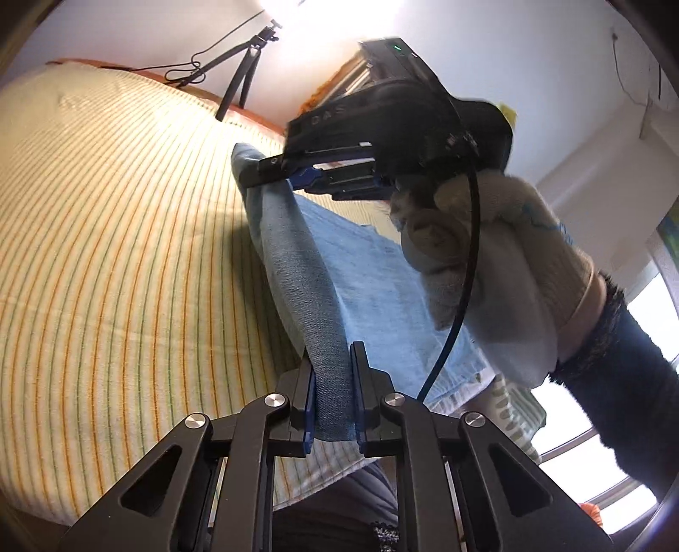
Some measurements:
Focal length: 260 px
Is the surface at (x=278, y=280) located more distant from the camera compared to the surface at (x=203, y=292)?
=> no
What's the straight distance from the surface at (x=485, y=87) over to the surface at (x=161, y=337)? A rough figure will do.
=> 90 centimeters
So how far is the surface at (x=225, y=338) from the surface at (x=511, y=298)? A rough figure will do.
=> 18 centimeters
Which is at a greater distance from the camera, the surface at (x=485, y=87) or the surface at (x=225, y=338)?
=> the surface at (x=485, y=87)
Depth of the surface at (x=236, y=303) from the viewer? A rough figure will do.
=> 19 centimeters
